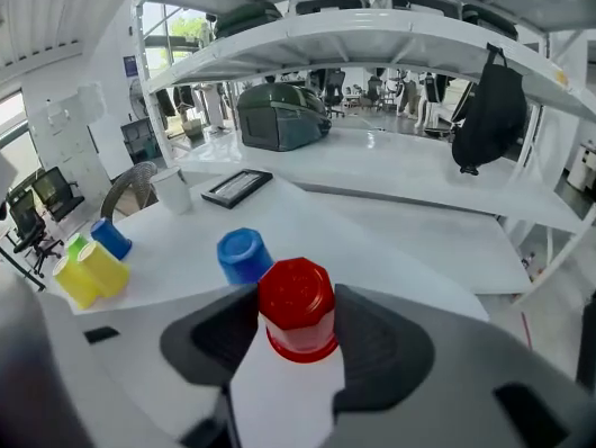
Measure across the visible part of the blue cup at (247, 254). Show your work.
Physical size ≈ 4.5 cm
Edge pixels: (222, 267), (265, 246)
Size in the image = √((265 - 222)² + (267 - 246)²) = 48 px
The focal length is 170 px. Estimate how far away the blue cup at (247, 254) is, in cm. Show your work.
Distance from the camera = focal length × physical size / size in the image = 170 × 4.5 / 48 = 15.9 cm
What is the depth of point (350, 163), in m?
0.509
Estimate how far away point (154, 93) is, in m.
0.524
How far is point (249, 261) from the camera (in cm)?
14.8
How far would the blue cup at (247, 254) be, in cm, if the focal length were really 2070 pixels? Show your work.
Distance from the camera = focal length × physical size / size in the image = 2070 × 4.5 / 48 = 194.1 cm
